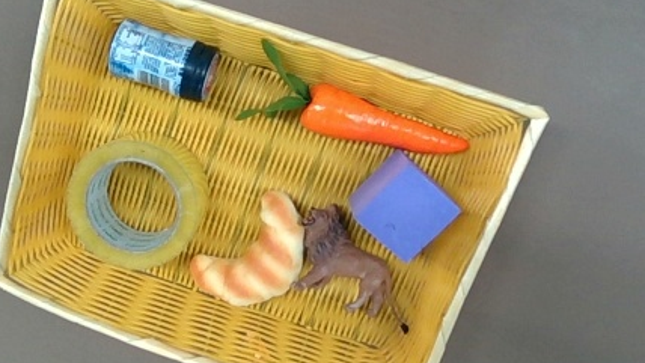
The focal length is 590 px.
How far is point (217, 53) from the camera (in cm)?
47.7
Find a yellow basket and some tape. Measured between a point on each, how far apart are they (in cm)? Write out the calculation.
Yellow basket: at (297, 345), depth: about 53.5 cm
Tape: at (130, 247), depth: about 50.3 cm
Offset across the image: about 17.2 cm
Depth offset = 53.5 - 50.3 = 3.2 cm
Total distance = sqrt(offset across the image^2 + depth offset^2) = sqrt(17.2^2 + 3.2^2) = 17.5 cm
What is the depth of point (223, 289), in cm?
52.0
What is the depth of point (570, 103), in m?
0.495
